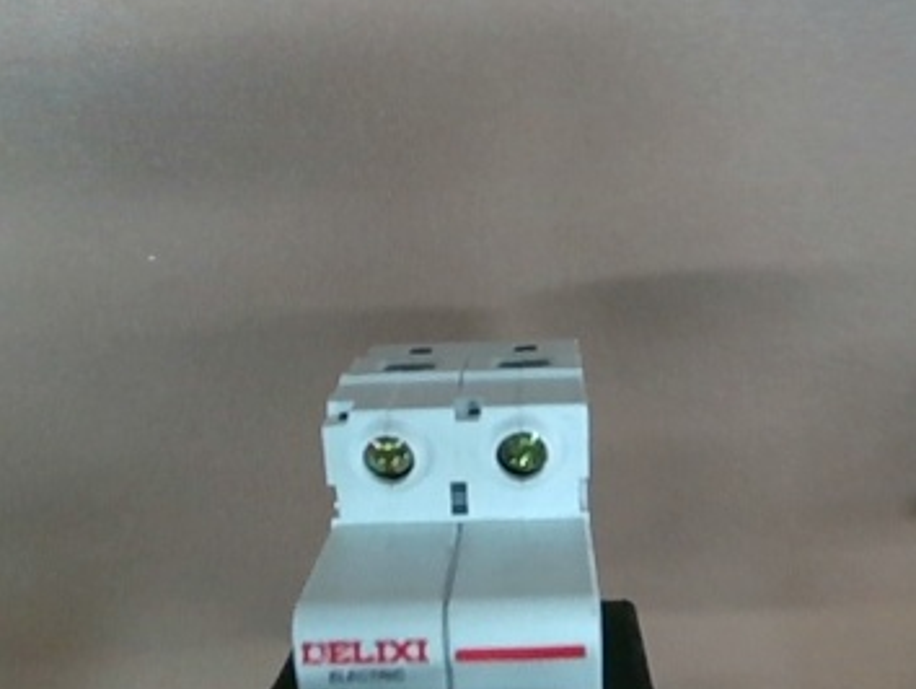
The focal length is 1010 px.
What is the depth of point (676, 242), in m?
0.21
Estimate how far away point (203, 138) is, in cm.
20.6
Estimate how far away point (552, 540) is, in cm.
13.5
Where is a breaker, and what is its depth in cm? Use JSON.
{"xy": [448, 609], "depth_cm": 12.2}
